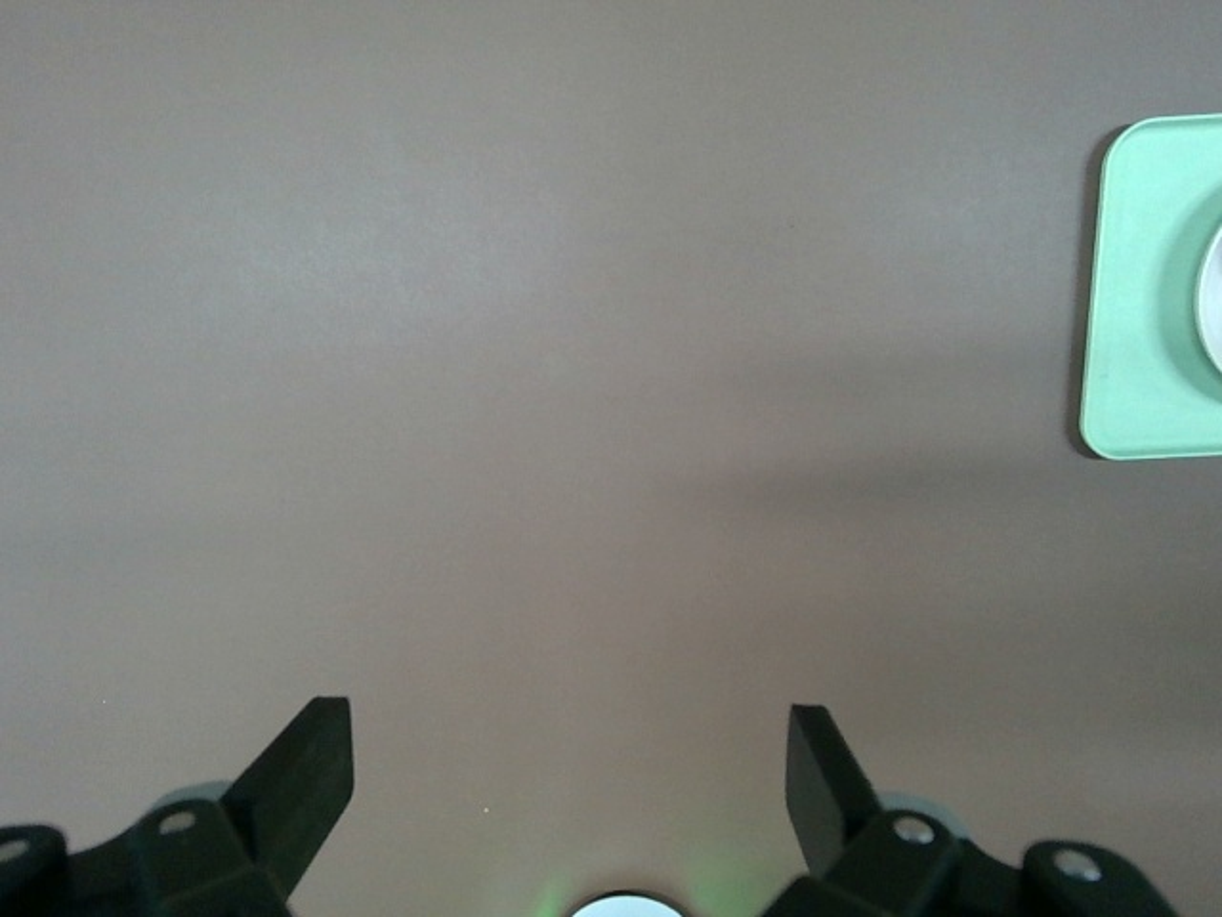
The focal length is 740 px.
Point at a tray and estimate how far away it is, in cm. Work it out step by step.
Location: (1152, 386)
Endpoints: (1151, 121), (1151, 457)
Apparent size = 457 - 121 = 336 px
True size ~ 26.6 cm
Distance = focal length * true size / apparent size = 740 * 26.6 / 336 = 58.6 cm
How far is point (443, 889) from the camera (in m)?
0.731
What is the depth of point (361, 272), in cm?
60.0
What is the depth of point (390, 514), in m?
0.646
